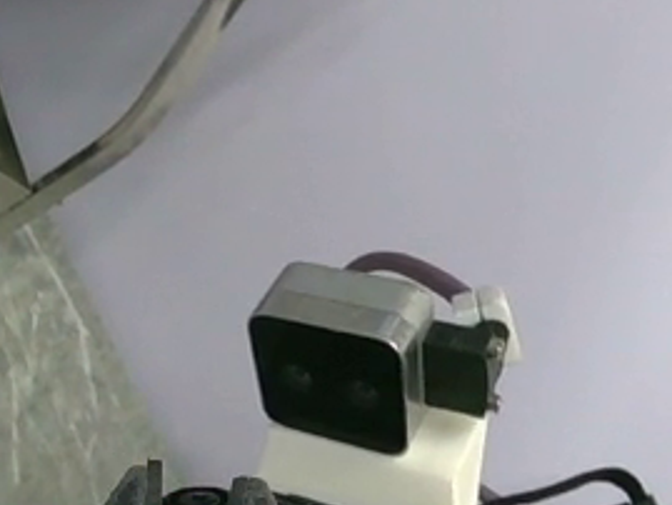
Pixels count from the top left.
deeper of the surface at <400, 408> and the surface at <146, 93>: The surface at <146, 93>.
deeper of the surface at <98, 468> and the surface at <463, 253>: The surface at <463, 253>.
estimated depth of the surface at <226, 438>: 77.6 cm.
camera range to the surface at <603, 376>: 72.2 cm.
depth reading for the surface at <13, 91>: 78.8 cm.
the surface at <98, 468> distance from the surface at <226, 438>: 15.7 cm.
